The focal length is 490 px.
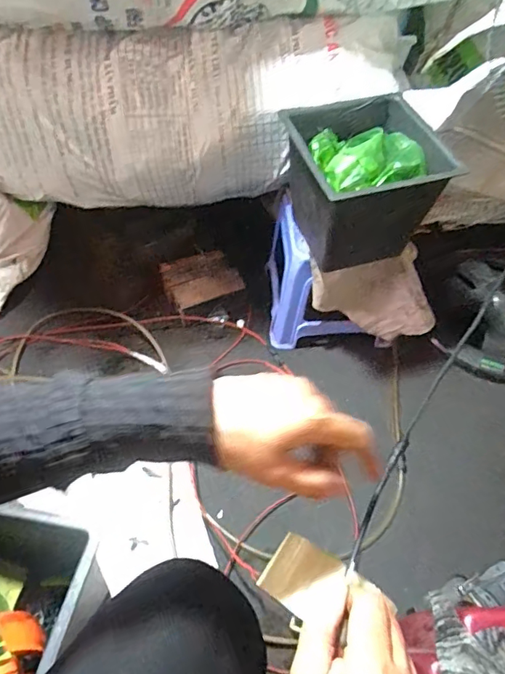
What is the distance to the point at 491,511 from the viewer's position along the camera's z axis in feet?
3.276

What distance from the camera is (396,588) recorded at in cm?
96.8

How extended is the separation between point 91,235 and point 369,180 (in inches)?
29.16

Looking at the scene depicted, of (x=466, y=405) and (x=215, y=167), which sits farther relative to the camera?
(x=466, y=405)

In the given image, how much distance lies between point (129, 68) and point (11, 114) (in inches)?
8.72

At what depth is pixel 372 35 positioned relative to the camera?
35.78 inches

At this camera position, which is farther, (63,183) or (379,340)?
(379,340)

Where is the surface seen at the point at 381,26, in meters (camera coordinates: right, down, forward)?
(0.236, -0.567, 0.901)

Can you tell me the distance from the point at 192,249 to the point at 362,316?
20.03 inches

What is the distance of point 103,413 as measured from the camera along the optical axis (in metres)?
0.292

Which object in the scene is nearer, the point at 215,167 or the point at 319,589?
the point at 319,589

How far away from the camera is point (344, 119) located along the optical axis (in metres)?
0.890

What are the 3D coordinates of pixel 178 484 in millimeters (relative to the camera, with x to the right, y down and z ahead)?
(-138, 275, 920)

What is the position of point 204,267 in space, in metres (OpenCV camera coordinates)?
(-0.117, -0.170, 1.212)

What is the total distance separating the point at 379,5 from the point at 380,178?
0.308 metres

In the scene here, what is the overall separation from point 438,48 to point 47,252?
931mm

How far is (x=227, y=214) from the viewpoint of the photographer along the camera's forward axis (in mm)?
1295

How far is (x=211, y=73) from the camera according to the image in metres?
0.875

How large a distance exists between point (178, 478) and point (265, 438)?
675 mm

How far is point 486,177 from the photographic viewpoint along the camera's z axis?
3.728 ft

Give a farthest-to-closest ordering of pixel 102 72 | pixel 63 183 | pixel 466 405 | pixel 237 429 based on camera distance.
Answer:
pixel 466 405
pixel 63 183
pixel 102 72
pixel 237 429

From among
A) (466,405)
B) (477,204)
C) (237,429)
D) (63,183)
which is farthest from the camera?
(477,204)

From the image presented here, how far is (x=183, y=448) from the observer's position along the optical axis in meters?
0.299
